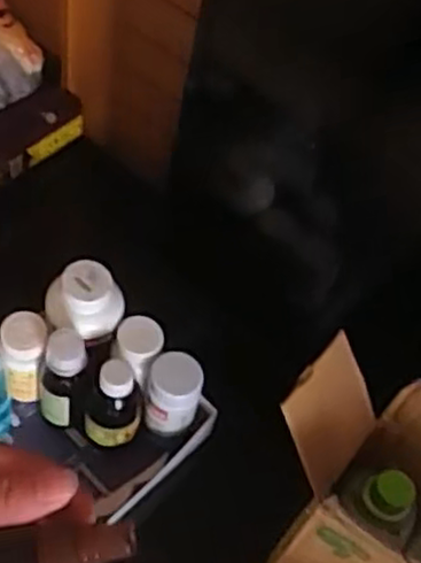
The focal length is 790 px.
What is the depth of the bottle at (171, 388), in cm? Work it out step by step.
Edges: (173, 351), (173, 435)
Physical size ≈ 7.9 cm
Size in pixels = 435 - 351 = 84 px
Distance = focal length · physical size / size in pixels = 790 · 7.9 / 84 = 74.3 cm
